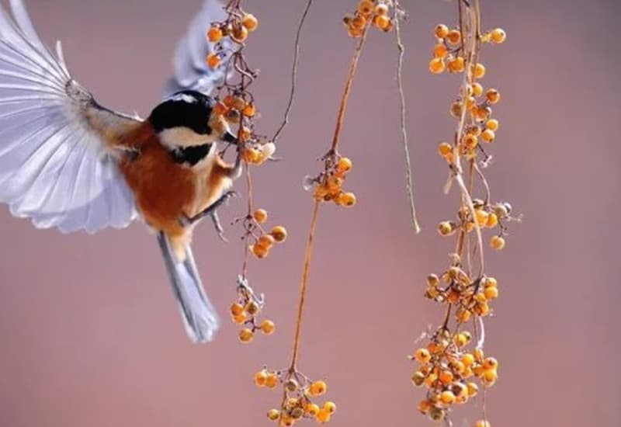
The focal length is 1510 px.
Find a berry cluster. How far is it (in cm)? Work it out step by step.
Pixel: (249, 313)
Endpoints: (238, 277), (254, 337)
Apparent size = sqrt((254 - 238)^2 + (337 - 277)^2) = 62 px
Actual size ≈ 2.4 cm
Distance = focal length * actual size / apparent size = 1510 * 2.4 / 62 = 58.5 cm
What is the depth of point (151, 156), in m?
0.736
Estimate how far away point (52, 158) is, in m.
0.735
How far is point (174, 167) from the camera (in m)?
0.733
